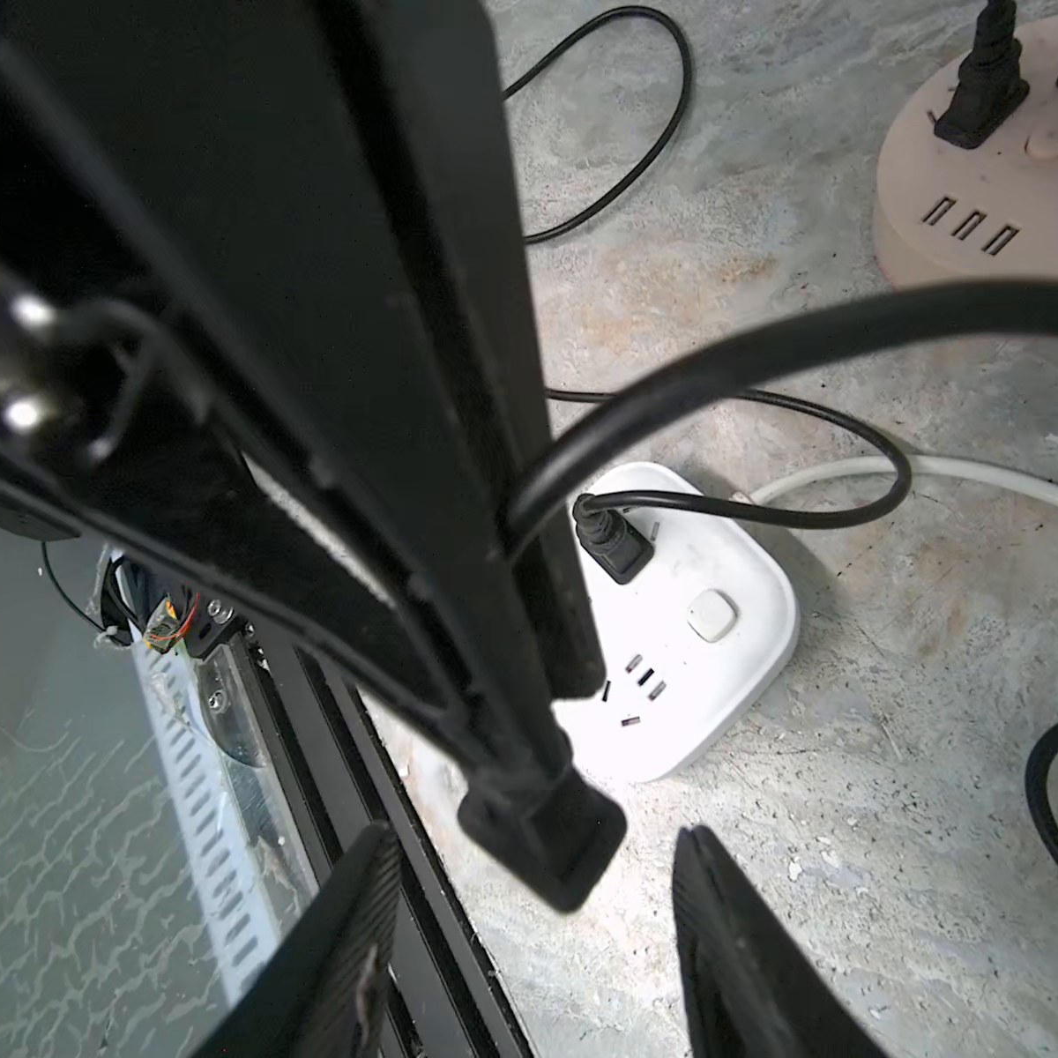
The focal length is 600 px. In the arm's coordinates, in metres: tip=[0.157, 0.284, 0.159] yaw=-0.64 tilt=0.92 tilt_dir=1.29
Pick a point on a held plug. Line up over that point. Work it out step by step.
Held plug: at (566, 856)
Going straight down, the gripper lands at: (527, 862)
Error right in the image ≈ 0.008 m
Error up in the image ≈ 0.002 m
Image right, in the arm's axes = (cos(yaw), sin(yaw)) = (cos(-0.64), sin(-0.64)) = (0.802, -0.597)
Image up, in the arm's axes = (-sin(yaw), cos(yaw)) = (0.597, 0.802)
Move = error right × image right + error up × image up = 0.008 × (0.802, -0.597) + 0.002 × (0.597, 0.802) = (0.008, -0.003) m
Target = tip + move = (0.157, 0.284) + (0.008, -0.003) = (0.165, 0.281) m
Distance to move = √(0.008² + (-0.003)²) = 0.009 m
Lined up before moving (within 0.02 m)? 0.009 < 0.02, so yes
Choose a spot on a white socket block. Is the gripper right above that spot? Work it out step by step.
White socket block: at (718, 659)
Going straight down, the gripper lands at: (527, 862)
Error right in the image ≈ 0.017 m
Error up in the image ≈ 0.049 m
Image right, in the arm's axes = (cos(yaw), sin(yaw)) = (cos(-0.64), sin(-0.64)) = (0.802, -0.597)
Image up, in the arm's axes = (-sin(yaw), cos(yaw)) = (0.597, 0.802)
Move = error right × image right + error up × image up = 0.017 × (0.802, -0.597) + 0.049 × (0.597, 0.802) = (0.043, 0.029) m
Target = tip + move = (0.157, 0.284) + (0.043, 0.029) = (0.200, 0.313) m
Distance to move = √(0.043² + 0.029²) = 0.052 m
Lined up (within 0.02 m)? 0.052 ≥ 0.02, so no
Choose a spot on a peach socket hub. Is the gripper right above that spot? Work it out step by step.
Peach socket hub: at (1055, 210)
Going straight down, the gripper lands at: (527, 862)
Error right in the image ≈ 0.143 m
Error up in the image ≈ 0.183 m
Image right, in the arm's axes = (cos(yaw), sin(yaw)) = (cos(-0.64), sin(-0.64)) = (0.802, -0.597)
Image up, in the arm's axes = (-sin(yaw), cos(yaw)) = (0.597, 0.802)
Move = error right × image right + error up × image up = 0.143 × (0.802, -0.597) + 0.183 × (0.597, 0.802) = (0.224, 0.061) m
Target = tip + move = (0.157, 0.284) + (0.224, 0.061) = (0.381, 0.345) m
Distance to move = √(0.224² + 0.061²) = 0.232 m
Lined up (within 0.02 m)? 0.232 ≥ 0.02, so no
